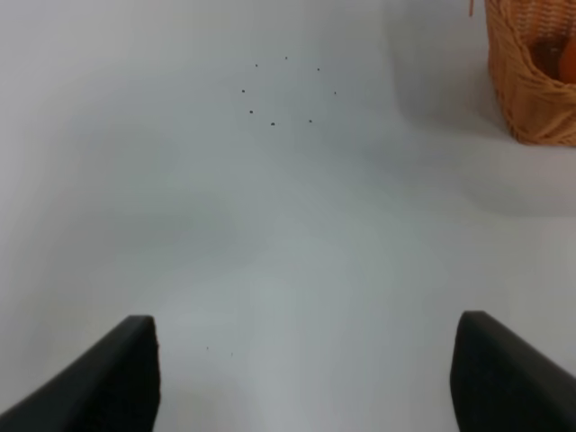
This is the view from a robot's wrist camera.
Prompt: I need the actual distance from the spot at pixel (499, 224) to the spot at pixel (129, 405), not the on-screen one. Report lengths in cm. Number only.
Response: 38.1

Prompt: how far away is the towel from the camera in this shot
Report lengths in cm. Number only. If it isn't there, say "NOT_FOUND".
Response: NOT_FOUND

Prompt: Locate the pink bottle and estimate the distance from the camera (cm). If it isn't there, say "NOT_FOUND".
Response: NOT_FOUND

